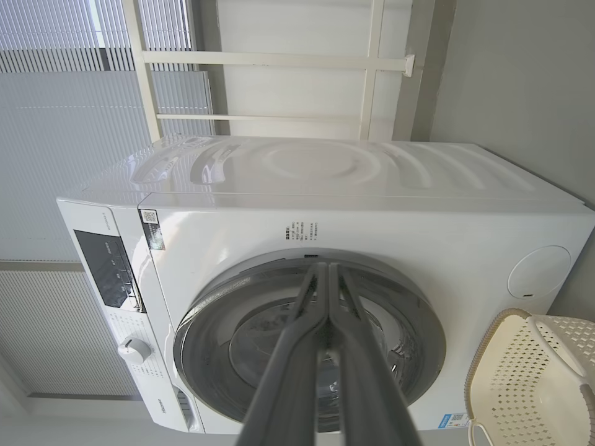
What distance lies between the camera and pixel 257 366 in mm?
539

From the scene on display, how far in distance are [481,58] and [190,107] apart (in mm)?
998

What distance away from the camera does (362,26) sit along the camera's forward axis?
1.006 m

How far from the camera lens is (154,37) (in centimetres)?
107.3

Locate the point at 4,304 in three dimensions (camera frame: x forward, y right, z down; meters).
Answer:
(1.746, -1.659, 0.462)

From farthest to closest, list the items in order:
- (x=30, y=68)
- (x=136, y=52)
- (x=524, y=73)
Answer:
1. (x=30, y=68)
2. (x=136, y=52)
3. (x=524, y=73)

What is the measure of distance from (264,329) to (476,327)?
36.2 cm

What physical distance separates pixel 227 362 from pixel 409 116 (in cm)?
93.2

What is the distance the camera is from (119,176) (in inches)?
20.06

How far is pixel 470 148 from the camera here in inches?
26.46

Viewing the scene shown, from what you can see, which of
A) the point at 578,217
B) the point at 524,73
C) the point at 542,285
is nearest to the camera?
the point at 578,217

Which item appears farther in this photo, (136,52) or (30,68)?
(30,68)

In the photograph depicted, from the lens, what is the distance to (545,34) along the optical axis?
502 mm

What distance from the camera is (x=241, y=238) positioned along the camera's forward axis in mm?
431

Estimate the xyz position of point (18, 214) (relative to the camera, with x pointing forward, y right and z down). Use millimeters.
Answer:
(1487, -1339, -43)

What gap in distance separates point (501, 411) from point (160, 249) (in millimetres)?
652

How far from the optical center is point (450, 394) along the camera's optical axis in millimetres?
589

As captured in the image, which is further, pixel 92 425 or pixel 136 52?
pixel 92 425

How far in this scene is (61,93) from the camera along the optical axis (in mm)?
1213

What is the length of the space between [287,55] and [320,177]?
2.349 feet

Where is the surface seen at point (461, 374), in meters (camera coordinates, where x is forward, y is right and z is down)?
(0.557, 0.318, 0.295)

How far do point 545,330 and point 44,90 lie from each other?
1.715 m

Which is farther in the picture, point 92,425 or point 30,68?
point 92,425
